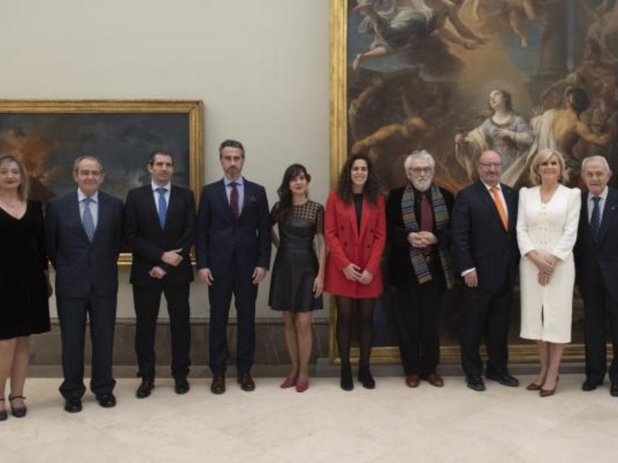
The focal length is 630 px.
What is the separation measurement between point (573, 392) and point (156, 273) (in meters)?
3.72

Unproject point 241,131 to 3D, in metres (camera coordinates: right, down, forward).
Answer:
(-0.68, -1.02, 6.43)

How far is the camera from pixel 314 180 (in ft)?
21.0

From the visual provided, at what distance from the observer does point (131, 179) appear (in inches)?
252

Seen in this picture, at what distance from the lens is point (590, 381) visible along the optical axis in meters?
5.39

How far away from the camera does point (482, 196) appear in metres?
5.43

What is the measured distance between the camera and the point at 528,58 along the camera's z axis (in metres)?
6.15

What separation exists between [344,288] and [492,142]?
2.17 metres

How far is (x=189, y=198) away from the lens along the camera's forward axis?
218 inches

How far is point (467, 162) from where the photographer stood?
20.3 feet

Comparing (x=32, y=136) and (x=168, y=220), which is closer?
(x=168, y=220)

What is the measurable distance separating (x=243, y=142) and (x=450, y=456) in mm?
3728

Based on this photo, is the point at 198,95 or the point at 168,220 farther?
the point at 198,95

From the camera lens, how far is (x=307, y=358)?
5.60m

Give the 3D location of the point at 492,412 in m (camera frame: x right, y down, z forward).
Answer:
(1.44, 1.43, 4.86)

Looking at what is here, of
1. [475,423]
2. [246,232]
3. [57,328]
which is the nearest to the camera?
[475,423]

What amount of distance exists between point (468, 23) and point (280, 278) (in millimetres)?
3143

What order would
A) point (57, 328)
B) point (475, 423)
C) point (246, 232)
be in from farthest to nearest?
point (57, 328) → point (246, 232) → point (475, 423)

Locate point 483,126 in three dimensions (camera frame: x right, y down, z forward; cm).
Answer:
(174, -105, 617)

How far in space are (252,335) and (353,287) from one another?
1007 millimetres

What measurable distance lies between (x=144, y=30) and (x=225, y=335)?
319 cm

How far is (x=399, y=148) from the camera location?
6.18 meters
